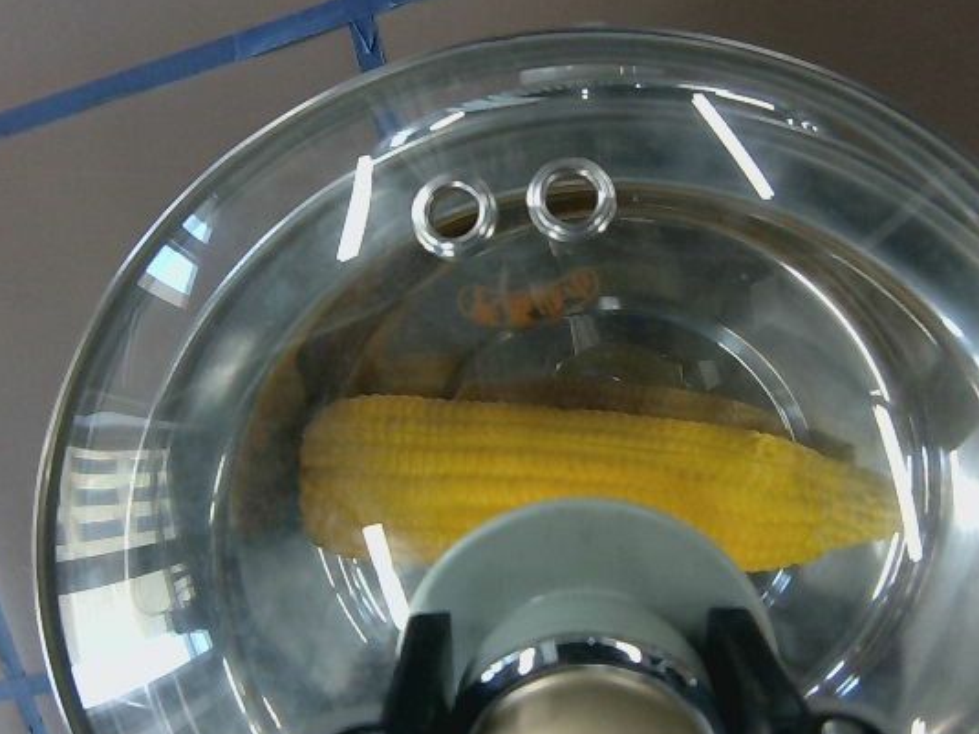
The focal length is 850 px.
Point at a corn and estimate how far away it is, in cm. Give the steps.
Location: (410, 464)
Endpoints: (301, 471), (898, 514)
Size in pixels = √((898 - 301)² + (514 - 471)²) = 599 px
True size ≈ 16.7 cm
Distance = focal length · true size / size in pixels = 850 · 16.7 / 599 = 23.7 cm
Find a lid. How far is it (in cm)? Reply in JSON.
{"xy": [667, 271], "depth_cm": 22.7}
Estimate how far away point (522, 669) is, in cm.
12.9
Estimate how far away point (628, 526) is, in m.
0.152
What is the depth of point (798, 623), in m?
0.253
